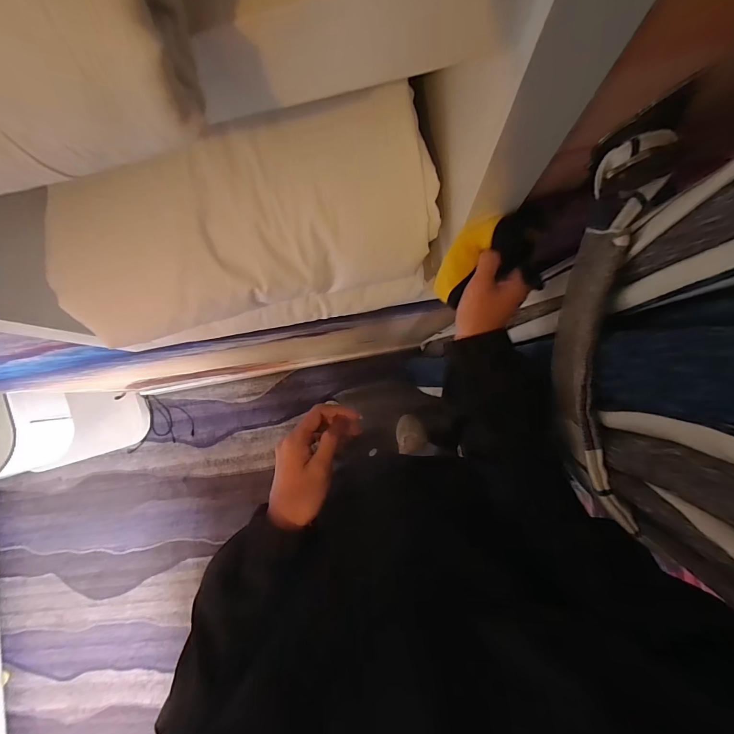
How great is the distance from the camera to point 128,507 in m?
1.429

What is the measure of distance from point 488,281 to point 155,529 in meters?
1.574

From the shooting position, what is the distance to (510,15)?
16.9cm

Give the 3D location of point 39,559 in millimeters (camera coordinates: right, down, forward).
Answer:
(-1280, 744, 1398)

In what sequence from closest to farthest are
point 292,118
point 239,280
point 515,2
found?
1. point 515,2
2. point 292,118
3. point 239,280

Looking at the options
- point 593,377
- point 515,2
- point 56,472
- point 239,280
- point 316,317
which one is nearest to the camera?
point 515,2

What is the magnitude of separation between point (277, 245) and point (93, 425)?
1.404 metres

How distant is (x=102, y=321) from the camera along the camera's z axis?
411 mm

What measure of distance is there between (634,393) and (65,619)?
1.998m

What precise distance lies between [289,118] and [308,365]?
1040 mm

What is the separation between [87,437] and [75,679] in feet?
3.018

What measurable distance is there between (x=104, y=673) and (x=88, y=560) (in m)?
0.423

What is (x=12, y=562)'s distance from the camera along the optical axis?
1387 mm

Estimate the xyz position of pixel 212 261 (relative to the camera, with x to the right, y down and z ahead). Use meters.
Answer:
(-0.175, -0.119, 0.403)

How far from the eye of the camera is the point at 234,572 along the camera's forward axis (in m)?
0.318

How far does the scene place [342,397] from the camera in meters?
1.374

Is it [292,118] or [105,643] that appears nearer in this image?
[292,118]

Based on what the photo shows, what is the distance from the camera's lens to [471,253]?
37.9 cm

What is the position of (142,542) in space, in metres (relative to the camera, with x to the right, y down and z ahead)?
(-0.880, 0.679, 1.412)

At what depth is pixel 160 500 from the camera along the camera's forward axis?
140.5 cm

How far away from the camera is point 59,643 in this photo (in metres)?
1.384

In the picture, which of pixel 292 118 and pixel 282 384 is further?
pixel 282 384

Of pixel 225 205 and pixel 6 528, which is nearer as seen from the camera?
pixel 225 205
